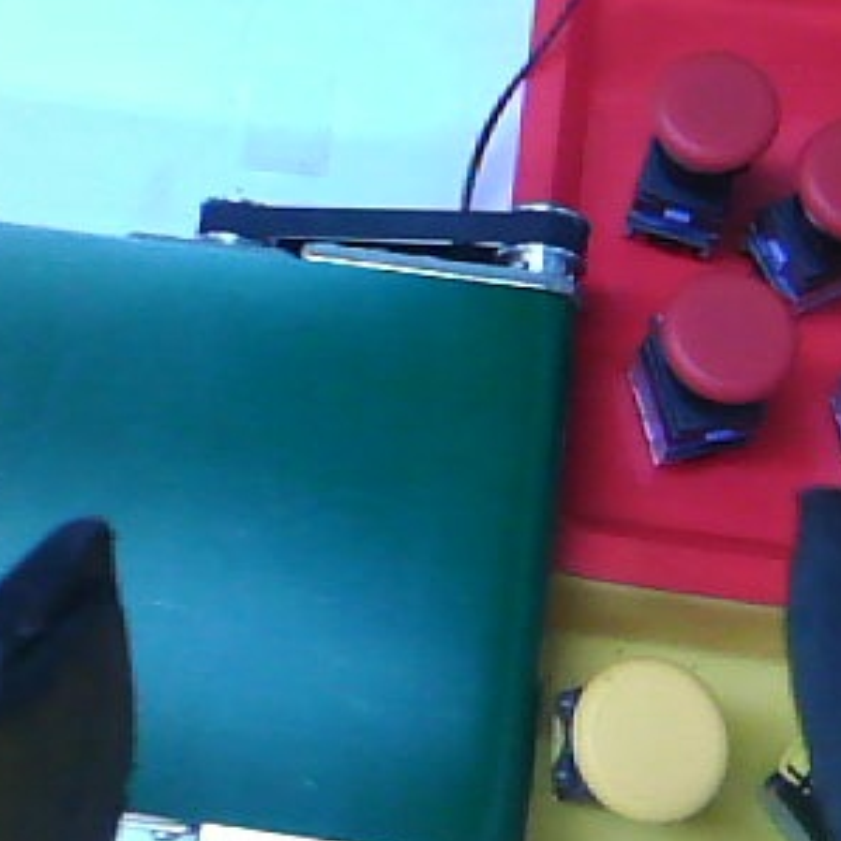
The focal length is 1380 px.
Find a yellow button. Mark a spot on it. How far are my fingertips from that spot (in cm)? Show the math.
Where the fingertips would meet: pixel (479, 615), depth: about 11.7 cm
Yellow button: pixel (651, 732), depth: about 33.5 cm
Forward = object depth - fingertip depth = 33.5 - 11.7 = 21.8 cm
Right of the fingertips: about 4.7 cm
Down from the fingertips: about 8.8 cm
Straight-line distance = sqrt(forward^2 + right^2 + down^2) = sqrt(21.8^2 + 4.7^2 + 8.8^2) = 24.0 cm
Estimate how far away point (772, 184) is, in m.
0.473
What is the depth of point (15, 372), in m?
0.375
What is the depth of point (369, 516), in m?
0.363
